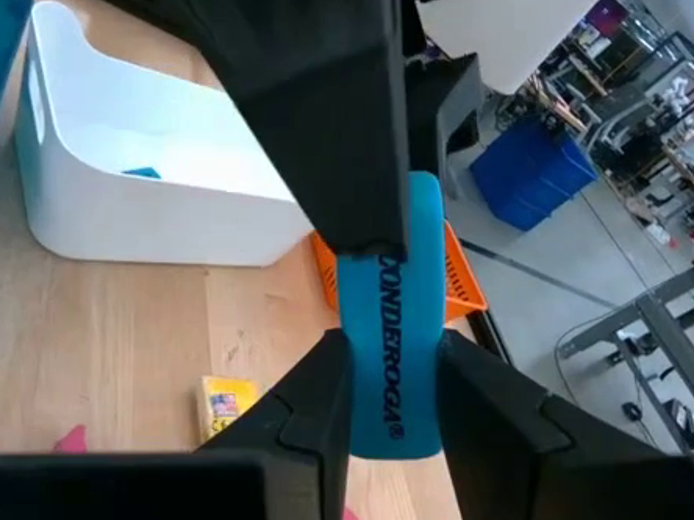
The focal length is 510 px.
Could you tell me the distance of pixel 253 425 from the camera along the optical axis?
6.4cm

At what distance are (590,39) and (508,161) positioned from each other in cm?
243.3

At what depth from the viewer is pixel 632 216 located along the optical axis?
5.31 metres

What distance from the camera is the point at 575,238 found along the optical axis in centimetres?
424.0

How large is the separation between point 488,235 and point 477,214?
0.539 ft

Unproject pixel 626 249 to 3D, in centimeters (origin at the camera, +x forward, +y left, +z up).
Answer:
(485.3, -267.7, 10.6)

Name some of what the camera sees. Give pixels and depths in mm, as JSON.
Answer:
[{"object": "white tray", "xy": [136, 183], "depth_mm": 254}, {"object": "light-blue eraser", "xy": [393, 331], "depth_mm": 99}]

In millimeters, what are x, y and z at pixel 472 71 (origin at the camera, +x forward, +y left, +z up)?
(149, -37, 56)

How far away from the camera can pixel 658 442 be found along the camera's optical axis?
269.0 centimetres

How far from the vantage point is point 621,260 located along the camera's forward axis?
185.11 inches

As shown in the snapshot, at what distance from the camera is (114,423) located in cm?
25.3

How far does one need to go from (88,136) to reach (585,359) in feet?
9.84

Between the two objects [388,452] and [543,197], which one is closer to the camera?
[388,452]

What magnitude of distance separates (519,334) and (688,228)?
11.268 ft

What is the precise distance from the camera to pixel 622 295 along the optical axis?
4.05m

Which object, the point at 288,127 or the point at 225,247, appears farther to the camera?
the point at 225,247

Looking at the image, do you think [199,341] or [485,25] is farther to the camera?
[485,25]

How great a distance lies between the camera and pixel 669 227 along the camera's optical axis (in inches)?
195.17
